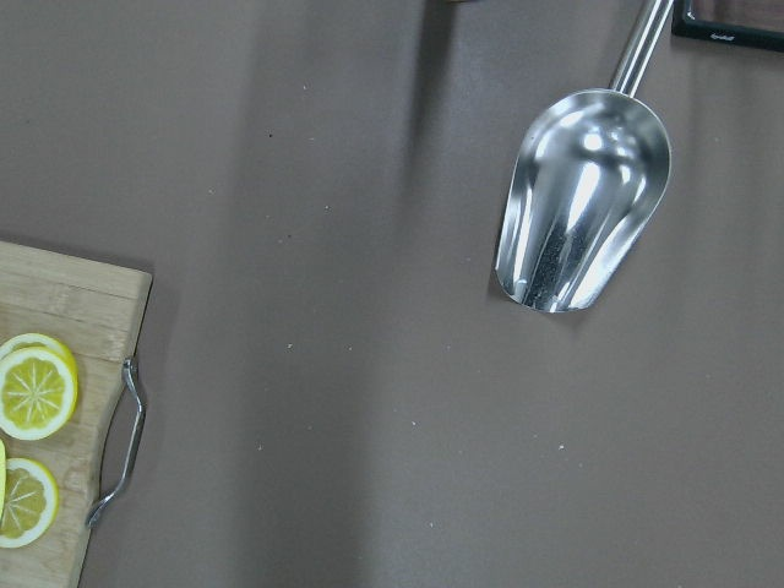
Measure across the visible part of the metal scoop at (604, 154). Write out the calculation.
True size ~ 9.8 cm
Opposite edges: (530, 129), (668, 177)
Size in the image = sqrt((668 - 530)**2 + (177 - 129)**2) = 146 px
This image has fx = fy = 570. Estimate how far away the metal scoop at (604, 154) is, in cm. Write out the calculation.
Depth = focal length * true size / size in the image = 570 * 9.8 / 146 = 38.3 cm
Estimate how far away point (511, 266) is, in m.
0.396
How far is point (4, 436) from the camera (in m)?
0.383
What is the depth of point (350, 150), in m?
0.417
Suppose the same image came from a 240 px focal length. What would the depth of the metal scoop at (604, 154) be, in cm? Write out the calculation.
Depth = focal length * true size / size in the image = 240 * 9.8 / 146 = 16.1 cm
